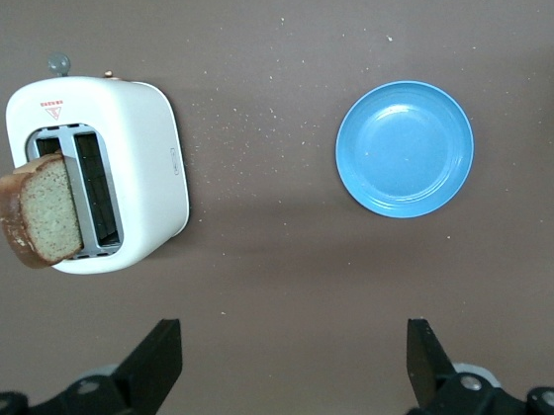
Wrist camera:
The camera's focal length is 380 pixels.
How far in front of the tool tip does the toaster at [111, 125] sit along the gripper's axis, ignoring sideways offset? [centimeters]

25.2 cm along the approach axis.

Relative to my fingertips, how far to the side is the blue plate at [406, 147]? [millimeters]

137 mm to the right, approximately.

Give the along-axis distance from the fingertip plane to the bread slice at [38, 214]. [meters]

Approx. 0.206 m.

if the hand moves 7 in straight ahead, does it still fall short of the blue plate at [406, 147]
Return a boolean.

true

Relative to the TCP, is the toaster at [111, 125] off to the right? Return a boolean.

false

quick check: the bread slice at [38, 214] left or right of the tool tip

Left for the bread slice at [38, 214].

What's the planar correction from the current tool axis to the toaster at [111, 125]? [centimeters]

Move the gripper 21.3 cm to the left and 10.0 cm up.

